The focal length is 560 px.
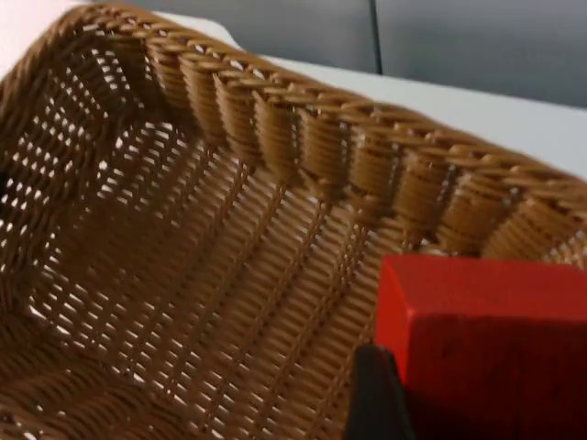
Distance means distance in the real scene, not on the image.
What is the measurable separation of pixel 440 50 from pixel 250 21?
0.626ft

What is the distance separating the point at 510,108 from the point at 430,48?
130mm

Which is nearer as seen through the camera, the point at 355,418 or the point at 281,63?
the point at 355,418

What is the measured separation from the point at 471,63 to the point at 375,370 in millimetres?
487

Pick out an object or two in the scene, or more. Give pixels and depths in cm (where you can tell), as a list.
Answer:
- grey partition wall [459,41]: 51.5 cm
- bright red cube [486,340]

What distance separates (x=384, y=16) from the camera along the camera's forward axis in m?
0.526

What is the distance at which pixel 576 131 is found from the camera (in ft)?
1.370

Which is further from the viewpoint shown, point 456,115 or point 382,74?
point 382,74

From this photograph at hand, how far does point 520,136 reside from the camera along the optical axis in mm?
425

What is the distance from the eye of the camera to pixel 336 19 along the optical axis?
538mm

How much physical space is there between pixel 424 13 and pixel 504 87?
0.104 meters

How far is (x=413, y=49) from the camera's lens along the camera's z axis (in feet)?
1.769

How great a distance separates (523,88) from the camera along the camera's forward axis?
1.720 ft

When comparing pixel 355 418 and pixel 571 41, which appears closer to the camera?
pixel 355 418

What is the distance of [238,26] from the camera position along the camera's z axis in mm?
578

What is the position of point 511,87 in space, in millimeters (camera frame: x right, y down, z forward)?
(205, -139, 528)

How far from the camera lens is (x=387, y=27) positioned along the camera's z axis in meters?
0.533

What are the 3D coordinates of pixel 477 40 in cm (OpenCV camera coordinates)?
(16.6, -17.6, 50.6)
